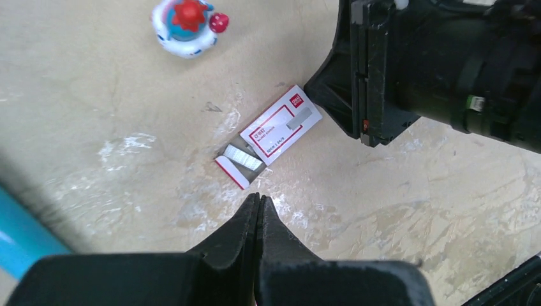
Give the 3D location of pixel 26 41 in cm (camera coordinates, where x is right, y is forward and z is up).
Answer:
(-18.3, 20.0, 8.4)

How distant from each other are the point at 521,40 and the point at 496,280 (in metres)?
0.38

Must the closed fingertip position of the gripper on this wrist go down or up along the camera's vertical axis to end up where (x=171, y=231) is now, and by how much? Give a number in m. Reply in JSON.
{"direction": "down", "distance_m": 0.043}

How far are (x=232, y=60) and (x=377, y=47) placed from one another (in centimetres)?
14.0

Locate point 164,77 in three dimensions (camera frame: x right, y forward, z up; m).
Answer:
(-0.091, 0.226, 0.065)

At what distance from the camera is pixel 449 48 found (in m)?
0.12

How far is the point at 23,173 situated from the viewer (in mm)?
209

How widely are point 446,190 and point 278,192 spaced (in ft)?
0.67

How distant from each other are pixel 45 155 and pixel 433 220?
386mm

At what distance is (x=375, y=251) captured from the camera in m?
0.30

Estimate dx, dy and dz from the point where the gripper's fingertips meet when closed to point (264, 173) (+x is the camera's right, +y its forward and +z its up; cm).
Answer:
(-0.2, 11.0, 0.8)

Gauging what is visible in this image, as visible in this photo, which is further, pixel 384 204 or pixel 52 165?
pixel 384 204

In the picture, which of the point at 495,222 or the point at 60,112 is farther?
the point at 495,222

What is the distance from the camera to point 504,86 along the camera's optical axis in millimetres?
112

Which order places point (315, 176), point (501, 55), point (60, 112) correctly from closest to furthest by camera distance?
point (501, 55) → point (60, 112) → point (315, 176)

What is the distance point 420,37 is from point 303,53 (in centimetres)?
13.3

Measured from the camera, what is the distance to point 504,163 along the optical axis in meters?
0.34

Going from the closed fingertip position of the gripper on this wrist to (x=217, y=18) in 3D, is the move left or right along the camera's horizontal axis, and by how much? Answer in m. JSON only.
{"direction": "left", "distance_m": 0.029}

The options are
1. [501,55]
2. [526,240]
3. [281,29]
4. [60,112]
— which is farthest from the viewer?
[526,240]

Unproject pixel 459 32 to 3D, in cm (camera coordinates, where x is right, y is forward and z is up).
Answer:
(8.3, 12.3, 5.6)

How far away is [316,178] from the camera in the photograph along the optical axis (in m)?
0.27

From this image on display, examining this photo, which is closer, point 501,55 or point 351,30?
point 501,55

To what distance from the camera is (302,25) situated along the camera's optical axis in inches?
9.84

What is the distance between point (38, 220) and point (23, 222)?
0.070ft

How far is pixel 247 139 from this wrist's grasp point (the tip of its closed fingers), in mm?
100

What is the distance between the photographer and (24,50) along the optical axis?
0.20 metres

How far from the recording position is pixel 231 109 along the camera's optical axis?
0.24m
